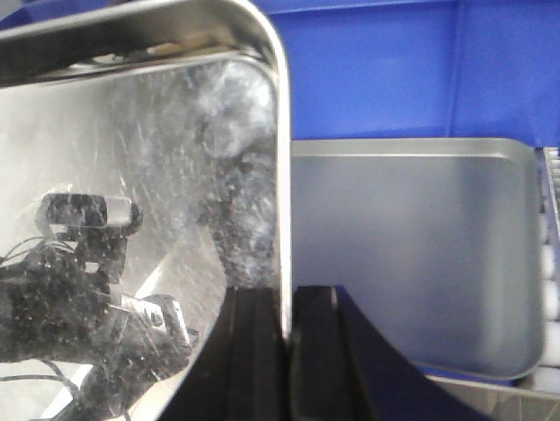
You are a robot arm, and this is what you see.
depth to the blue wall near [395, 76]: 41.2 cm
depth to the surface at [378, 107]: 43.9 cm
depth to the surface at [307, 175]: 46.1 cm
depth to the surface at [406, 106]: 42.9 cm
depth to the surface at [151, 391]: 18.2 cm
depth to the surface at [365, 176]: 43.9 cm
